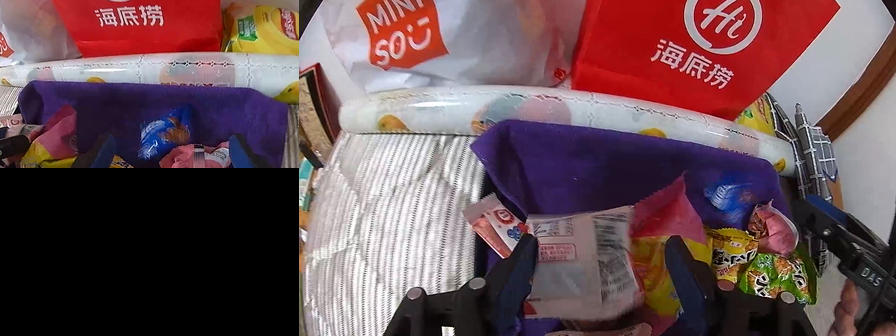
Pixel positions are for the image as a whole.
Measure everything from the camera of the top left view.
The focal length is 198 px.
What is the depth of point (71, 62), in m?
0.255
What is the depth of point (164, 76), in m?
0.221
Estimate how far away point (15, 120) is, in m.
0.219
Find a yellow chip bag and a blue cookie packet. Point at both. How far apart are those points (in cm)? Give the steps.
Yellow chip bag: at (267, 31), depth ~ 24.4 cm
Blue cookie packet: at (165, 134), depth ~ 19.2 cm
Offset across the image ~ 18.6 cm
Depth offset = 24.4 - 19.2 = 5.2 cm
Total distance = sqrt(offset across the image**2 + depth offset**2) = sqrt(18.6**2 + 5.2**2) = 19.3 cm
